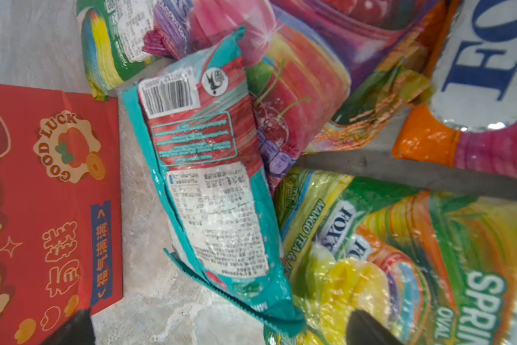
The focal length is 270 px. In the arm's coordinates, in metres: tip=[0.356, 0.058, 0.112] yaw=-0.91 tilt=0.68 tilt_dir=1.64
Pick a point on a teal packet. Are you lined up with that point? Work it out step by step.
Teal packet: pixel (189, 108)
Where the gripper would land if it went straight down: (277, 265)
Gap right in the picture ~ -0.034 m
Gap up in the picture ~ 0.074 m
Picture right, in the arm's axes = (cos(yaw), sin(yaw)) = (cos(-0.91), sin(-0.91)) = (0.614, -0.790)
Picture up, in the arm's axes = (-sin(yaw), cos(yaw)) = (0.790, 0.614)
Move = gap right * picture right + gap up * picture up = -0.034 * (0.614, -0.790) + 0.074 * (0.790, 0.614) = (0.038, 0.072) m
Goal = tip + move = (0.356, 0.058) + (0.038, 0.072) = (0.394, 0.130) m
Distance to move = sqrt(0.038**2 + 0.072**2) = 0.081 m
Lined up (within 0.02 m)? 0.081 >= 0.02, so no
